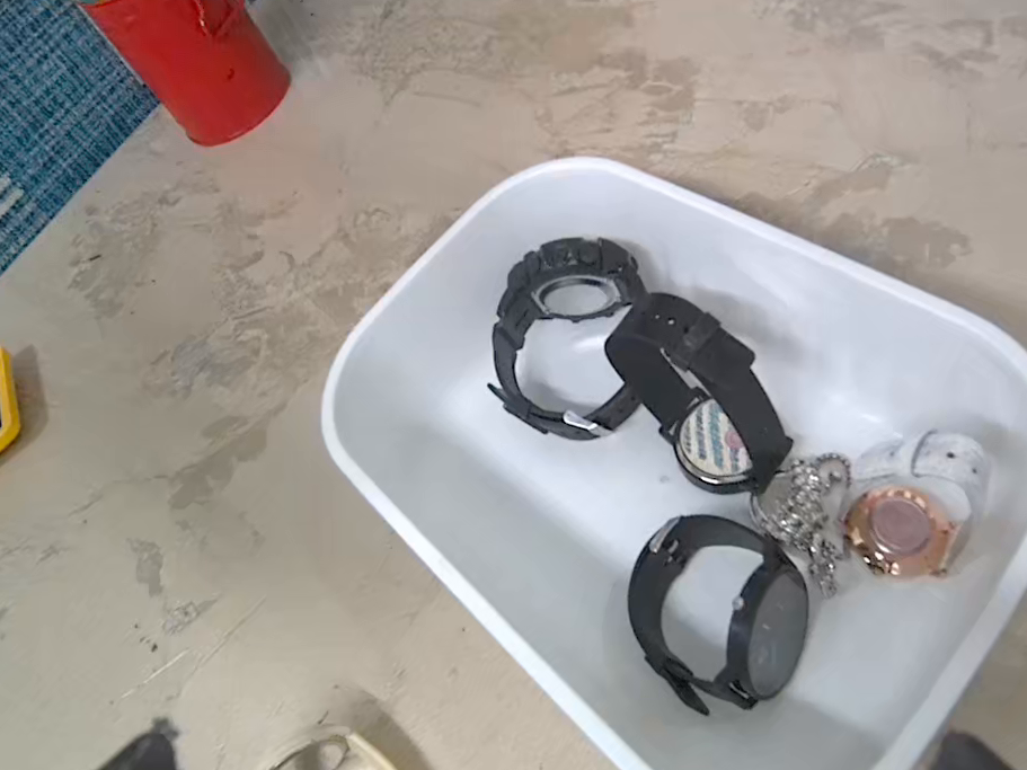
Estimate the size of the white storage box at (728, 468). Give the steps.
Physical size: about 25.7 cm
Opposite edges: (466, 213), (960, 693)
Apparent size = sqrt((960 - 466)^2 + (693 - 213)^2) = 689 px
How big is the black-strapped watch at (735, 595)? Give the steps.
Physical size: about 5.8 cm
Opposite edges: (653, 669), (784, 552)
Apparent size = sqrt((784 - 653)^2 + (669 - 552)^2) = 176 px
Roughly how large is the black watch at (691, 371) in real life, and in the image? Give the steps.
Physical size: about 8.1 cm
Opposite edges: (643, 299), (766, 484)
Apparent size = sqrt((766 - 643)^2 + (484 - 299)^2) = 222 px
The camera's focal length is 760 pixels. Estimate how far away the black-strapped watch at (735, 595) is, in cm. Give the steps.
Distance from the camera = focal length * physical size / apparent size = 760 * 5.8 / 176 = 25.0 cm
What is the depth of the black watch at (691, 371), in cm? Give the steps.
Distance from the camera = focal length * physical size / apparent size = 760 * 8.1 / 222 = 27.7 cm
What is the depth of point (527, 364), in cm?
37.3
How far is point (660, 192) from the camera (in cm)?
31.4
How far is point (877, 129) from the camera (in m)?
0.385
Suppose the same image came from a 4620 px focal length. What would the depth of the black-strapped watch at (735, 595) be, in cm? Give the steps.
Distance from the camera = focal length * physical size / apparent size = 4620 * 5.8 / 176 = 152.2 cm
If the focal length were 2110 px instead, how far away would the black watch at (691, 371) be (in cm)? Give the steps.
Distance from the camera = focal length * physical size / apparent size = 2110 * 8.1 / 222 = 77.0 cm
